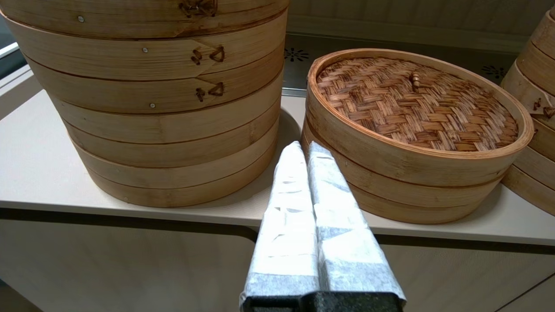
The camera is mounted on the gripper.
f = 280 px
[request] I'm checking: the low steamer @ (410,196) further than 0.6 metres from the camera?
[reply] no
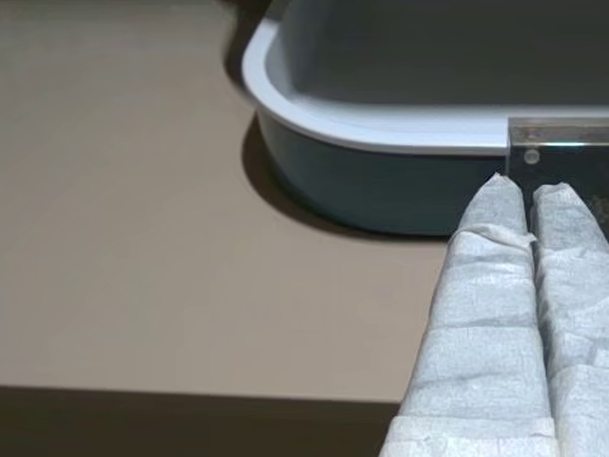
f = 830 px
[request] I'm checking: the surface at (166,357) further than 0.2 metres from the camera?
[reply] yes
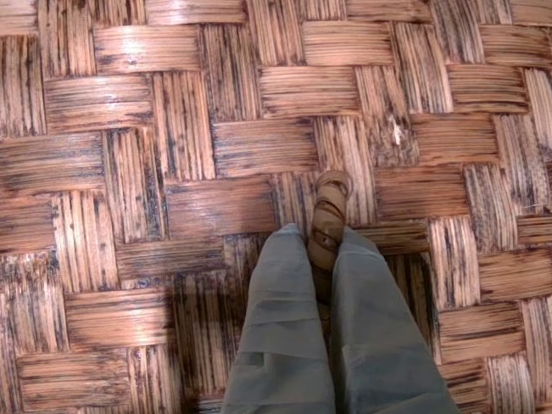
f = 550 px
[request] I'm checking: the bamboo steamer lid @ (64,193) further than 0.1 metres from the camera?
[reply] yes
